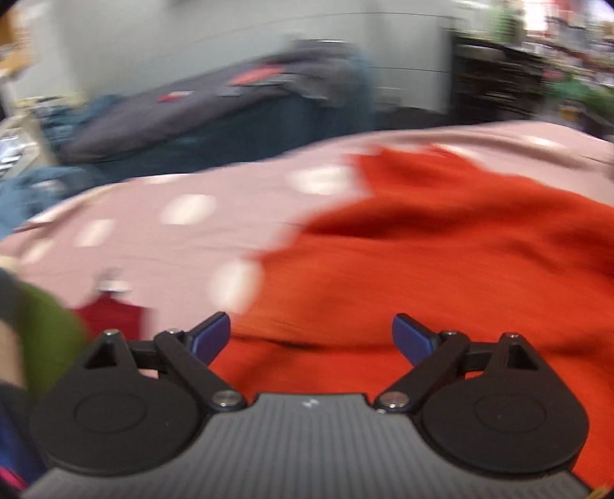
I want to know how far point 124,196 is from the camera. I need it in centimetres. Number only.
45.5

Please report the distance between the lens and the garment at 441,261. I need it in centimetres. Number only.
23.6

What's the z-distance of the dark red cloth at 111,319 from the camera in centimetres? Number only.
24.1

